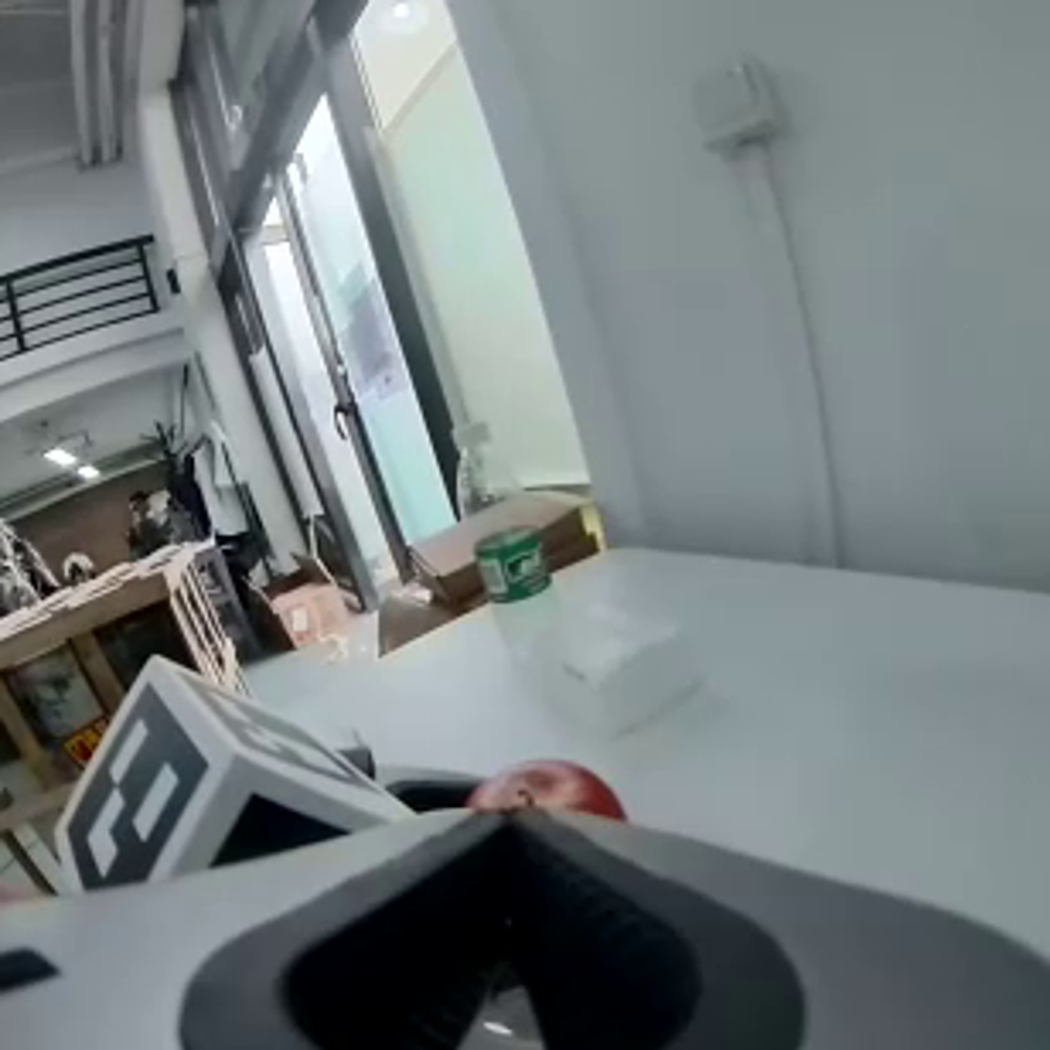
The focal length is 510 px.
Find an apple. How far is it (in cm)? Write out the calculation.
Location: (550, 792)
Edges: (487, 782), (616, 792)
Span in pixels = sqrt((616 - 487)**2 + (792 - 782)**2) = 129 px
Real span ~ 5.7 cm
Distance from the camera = focal length * real span / span in pixels = 510 * 5.7 / 129 = 22.5 cm
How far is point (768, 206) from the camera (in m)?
0.457
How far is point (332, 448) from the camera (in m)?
2.906
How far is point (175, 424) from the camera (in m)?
4.296
